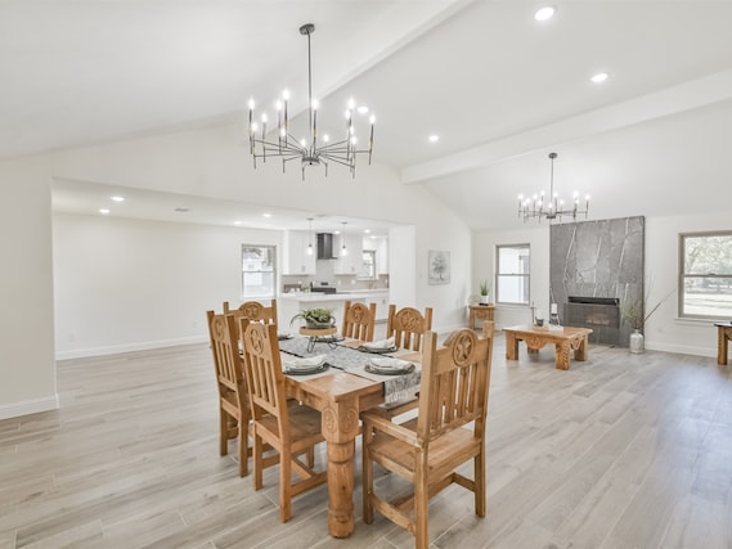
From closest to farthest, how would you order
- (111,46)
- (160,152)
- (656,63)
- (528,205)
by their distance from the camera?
(111,46)
(656,63)
(160,152)
(528,205)

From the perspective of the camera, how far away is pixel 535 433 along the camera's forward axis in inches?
126

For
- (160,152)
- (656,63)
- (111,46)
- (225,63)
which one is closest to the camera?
(111,46)

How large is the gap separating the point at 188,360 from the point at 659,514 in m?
5.69

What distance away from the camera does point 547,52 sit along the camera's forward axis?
3.27 m

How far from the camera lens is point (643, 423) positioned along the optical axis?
339cm

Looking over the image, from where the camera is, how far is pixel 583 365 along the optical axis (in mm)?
5459

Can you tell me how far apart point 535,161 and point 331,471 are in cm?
565

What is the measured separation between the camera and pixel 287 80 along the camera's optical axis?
3451 millimetres

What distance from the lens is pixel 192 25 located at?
6.94ft

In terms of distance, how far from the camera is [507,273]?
8.65 meters

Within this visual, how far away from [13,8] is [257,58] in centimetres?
154

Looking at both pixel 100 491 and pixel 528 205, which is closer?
pixel 100 491

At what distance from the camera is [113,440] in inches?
123

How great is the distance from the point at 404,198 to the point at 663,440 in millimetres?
5224

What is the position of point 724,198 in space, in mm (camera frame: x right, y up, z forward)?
(5355, 1132, 5592)

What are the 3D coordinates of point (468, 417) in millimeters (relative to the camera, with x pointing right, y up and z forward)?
(542, -752, 1980)

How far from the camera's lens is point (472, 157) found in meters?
5.90

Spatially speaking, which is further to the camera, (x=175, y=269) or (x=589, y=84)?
(x=175, y=269)

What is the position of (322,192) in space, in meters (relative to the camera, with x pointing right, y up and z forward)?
(-0.67, 1.27, 5.83)

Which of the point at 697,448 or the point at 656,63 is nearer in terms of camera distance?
the point at 697,448

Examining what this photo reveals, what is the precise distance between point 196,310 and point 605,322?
7638mm

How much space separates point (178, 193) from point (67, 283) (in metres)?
3.06
